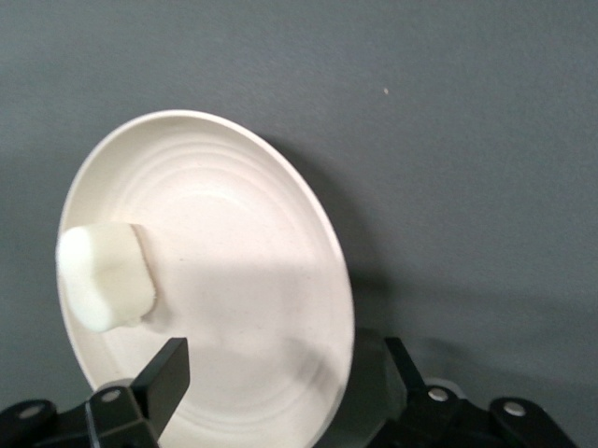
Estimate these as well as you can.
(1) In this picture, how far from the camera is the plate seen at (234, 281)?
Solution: 20.4 cm
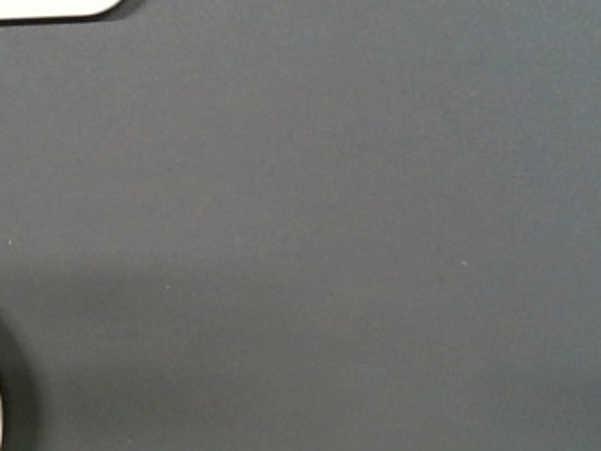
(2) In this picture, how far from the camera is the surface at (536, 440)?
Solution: 43.4 cm
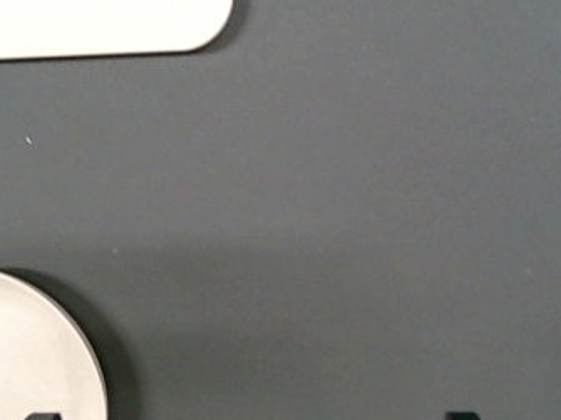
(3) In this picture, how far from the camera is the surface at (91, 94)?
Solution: 44.7 cm
